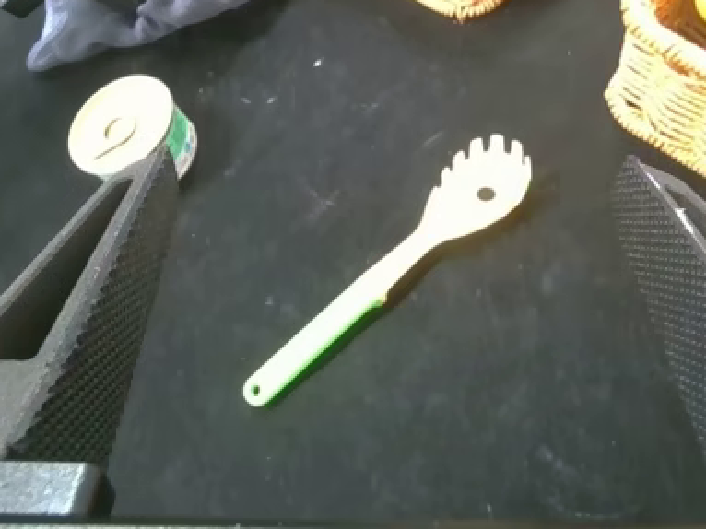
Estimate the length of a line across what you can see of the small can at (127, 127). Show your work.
Physical size: about 7.2 cm
Endpoints: (70, 127), (194, 127)
Size in the image = 194 - 70 = 124 px
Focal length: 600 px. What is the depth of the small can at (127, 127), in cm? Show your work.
Depth = focal length * physical size / size in the image = 600 * 7.2 / 124 = 34.8 cm
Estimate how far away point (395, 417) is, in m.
0.262
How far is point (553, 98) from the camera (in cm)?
31.3
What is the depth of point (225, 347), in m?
0.299
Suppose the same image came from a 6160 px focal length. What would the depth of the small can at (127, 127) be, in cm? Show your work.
Depth = focal length * physical size / size in the image = 6160 * 7.2 / 124 = 357.7 cm
